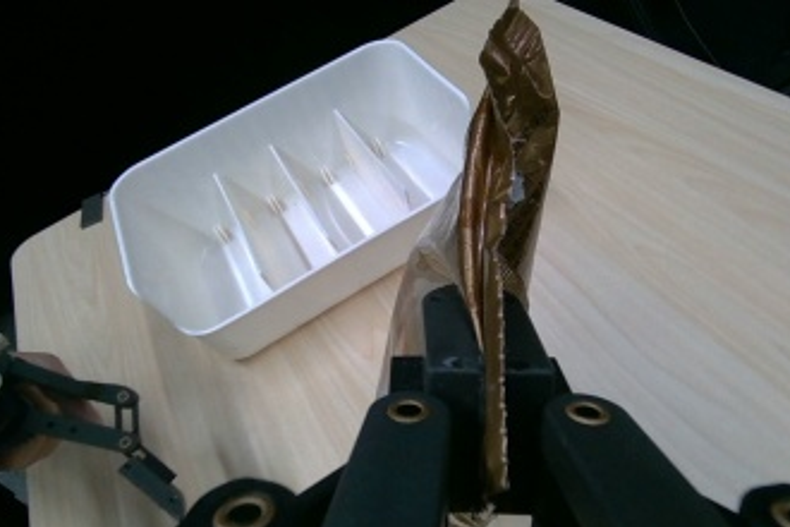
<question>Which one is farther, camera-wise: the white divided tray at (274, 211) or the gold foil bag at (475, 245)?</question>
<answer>the white divided tray</answer>
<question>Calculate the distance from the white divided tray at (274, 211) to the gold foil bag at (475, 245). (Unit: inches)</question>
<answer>14.6 in</answer>
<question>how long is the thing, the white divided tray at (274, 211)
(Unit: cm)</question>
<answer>23.7 cm</answer>
